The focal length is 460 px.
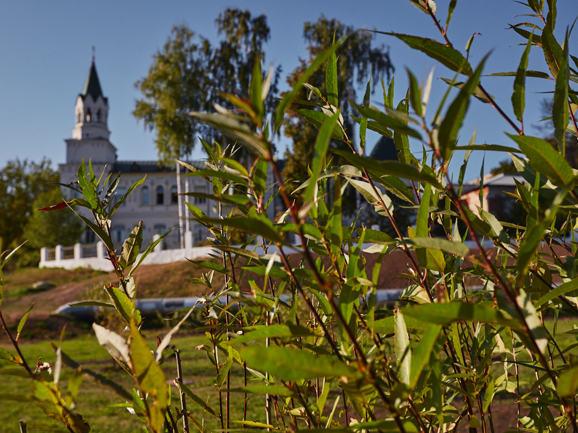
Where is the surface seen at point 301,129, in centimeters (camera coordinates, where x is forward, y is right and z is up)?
(2104, 58, 402)

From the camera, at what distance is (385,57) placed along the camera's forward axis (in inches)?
853

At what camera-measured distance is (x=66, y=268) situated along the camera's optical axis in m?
24.1

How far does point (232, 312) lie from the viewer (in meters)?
0.98

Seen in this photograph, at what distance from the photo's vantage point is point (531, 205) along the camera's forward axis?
0.57 meters

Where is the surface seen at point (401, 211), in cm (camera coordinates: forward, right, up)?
(2398, 596, 27)

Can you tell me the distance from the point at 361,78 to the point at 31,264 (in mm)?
23794

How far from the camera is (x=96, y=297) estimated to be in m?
10.2

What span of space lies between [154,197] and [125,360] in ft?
114

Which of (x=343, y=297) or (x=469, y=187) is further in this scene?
(x=469, y=187)

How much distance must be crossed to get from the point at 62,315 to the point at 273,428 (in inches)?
513

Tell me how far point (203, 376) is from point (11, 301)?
12008mm

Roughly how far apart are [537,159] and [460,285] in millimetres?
430

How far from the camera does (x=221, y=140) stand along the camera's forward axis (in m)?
21.8

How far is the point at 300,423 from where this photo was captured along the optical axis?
1501 millimetres

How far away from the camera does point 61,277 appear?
20188mm

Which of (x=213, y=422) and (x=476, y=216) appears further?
(x=213, y=422)

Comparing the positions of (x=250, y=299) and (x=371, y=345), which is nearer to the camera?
(x=250, y=299)

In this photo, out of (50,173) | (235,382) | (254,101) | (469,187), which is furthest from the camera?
(50,173)

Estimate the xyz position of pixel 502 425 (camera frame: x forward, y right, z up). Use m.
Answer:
(3.82, 1.80, -1.76)

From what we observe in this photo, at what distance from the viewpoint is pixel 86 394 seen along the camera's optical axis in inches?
243

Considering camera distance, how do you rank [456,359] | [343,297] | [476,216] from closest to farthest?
[343,297]
[476,216]
[456,359]

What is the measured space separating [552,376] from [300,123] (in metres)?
21.1
